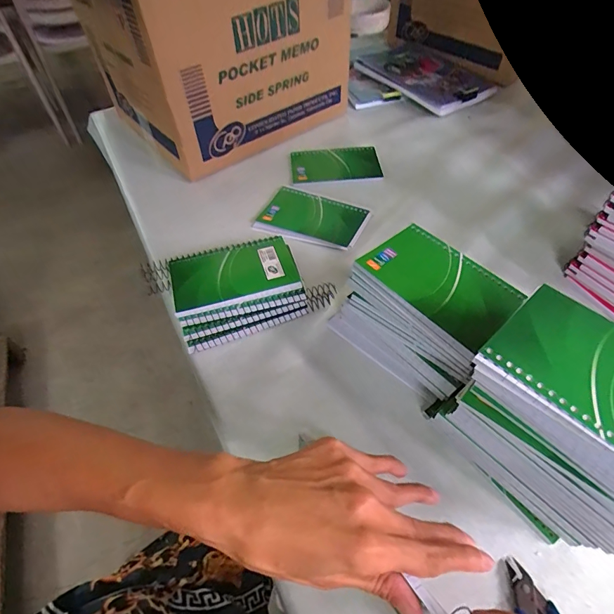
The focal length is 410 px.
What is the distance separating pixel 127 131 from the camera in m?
0.749

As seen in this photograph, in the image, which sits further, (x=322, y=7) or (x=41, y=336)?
(x=41, y=336)

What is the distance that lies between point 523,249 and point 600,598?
35.3 centimetres

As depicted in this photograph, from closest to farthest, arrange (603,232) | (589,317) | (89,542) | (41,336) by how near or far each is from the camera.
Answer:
(589,317) → (603,232) → (89,542) → (41,336)

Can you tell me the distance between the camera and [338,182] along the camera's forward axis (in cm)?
57.5

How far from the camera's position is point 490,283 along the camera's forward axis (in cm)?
34.5

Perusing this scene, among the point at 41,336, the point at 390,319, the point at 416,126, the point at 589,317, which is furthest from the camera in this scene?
the point at 41,336

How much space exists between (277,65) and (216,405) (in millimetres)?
470

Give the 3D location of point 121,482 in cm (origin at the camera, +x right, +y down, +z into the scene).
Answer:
(-11.0, 10.5, 24.2)

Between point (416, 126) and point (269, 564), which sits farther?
point (416, 126)

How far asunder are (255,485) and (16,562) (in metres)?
1.245

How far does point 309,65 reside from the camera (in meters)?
0.606

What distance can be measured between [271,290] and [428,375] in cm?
17.3

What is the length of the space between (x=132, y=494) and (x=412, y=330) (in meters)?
0.235

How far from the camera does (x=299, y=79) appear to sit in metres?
0.607

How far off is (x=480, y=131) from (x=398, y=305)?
490mm

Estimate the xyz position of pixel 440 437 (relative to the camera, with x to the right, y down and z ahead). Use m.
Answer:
(0.115, 0.112, 0.351)

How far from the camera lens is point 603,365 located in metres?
0.235

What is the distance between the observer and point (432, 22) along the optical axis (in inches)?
31.88

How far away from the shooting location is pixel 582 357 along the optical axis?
238mm

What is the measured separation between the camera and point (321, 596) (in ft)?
0.928

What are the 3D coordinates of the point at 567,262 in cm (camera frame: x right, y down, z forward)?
(30.1, -5.2, 47.0)

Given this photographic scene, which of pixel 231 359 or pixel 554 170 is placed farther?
pixel 554 170
